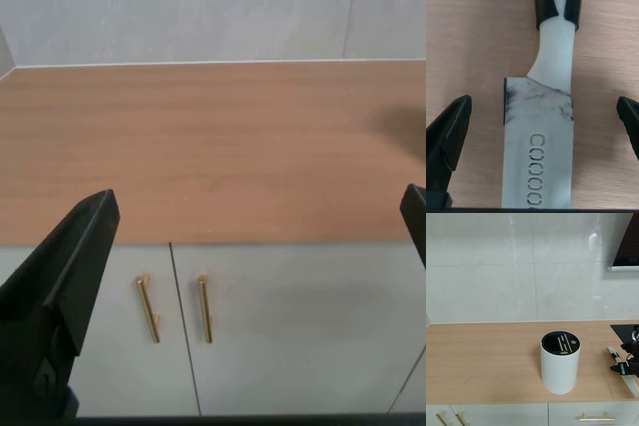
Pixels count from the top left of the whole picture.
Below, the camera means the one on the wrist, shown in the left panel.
[request] The spot at pixel (287,250) or the spot at pixel (120,408), farther from camera? Answer in JSON.
[reply] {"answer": "spot at pixel (120,408)"}
[request] What's the camera depth reading for the spot at pixel (245,137), in centimetres? Answer in JSON.
[reply] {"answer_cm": 63.2}
[request] The spot at pixel (28,57) vs the spot at pixel (110,321): is the first one nearer the camera? Answer in JSON.
[reply] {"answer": false}
[request] depth from camera for the spot at pixel (354,213)
(in centimetres) Answer in JSON.
[reply] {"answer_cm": 47.4}
[request] What is the distance between the camera and the spot at pixel (356,70), in centimetres? Answer in JSON.
[reply] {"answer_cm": 88.1}
